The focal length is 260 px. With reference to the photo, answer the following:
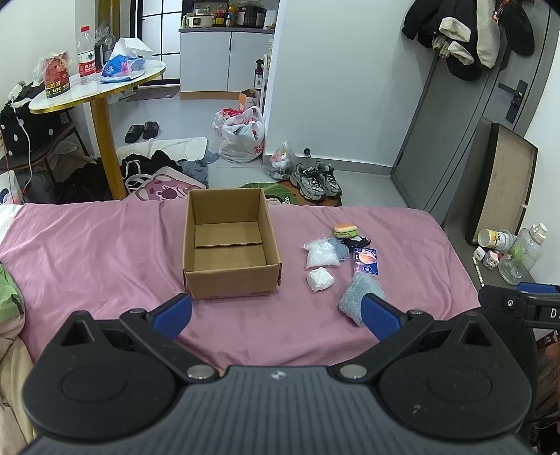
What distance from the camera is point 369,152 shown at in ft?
5.22

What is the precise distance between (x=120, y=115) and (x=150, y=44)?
1.03 meters

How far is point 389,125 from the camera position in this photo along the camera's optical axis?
1.44 m

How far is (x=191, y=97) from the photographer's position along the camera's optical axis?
2.27 m

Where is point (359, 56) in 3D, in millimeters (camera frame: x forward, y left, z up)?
(1113, -445, 956)

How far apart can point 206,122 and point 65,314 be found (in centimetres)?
190.3

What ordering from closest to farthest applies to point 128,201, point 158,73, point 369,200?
point 128,201
point 158,73
point 369,200

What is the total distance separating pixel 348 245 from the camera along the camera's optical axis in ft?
1.86

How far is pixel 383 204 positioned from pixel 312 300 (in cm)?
120.4

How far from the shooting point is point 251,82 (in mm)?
2222

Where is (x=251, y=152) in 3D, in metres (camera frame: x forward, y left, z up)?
(1.508, 0.154, 0.492)

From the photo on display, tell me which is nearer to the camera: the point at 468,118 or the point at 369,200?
the point at 468,118

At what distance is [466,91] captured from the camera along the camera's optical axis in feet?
2.97

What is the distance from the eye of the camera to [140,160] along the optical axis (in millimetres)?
1233

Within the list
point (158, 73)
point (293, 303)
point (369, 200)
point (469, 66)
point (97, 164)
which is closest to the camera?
point (293, 303)

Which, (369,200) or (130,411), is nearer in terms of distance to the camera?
(130,411)

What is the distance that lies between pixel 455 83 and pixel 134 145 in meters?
2.03

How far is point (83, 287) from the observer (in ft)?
1.35

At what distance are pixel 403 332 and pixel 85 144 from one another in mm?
1793

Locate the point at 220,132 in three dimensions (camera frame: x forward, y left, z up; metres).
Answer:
(1.648, 0.383, 0.692)

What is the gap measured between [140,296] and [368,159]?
1.61 meters

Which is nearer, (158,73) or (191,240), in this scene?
(191,240)

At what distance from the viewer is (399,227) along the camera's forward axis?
635 mm
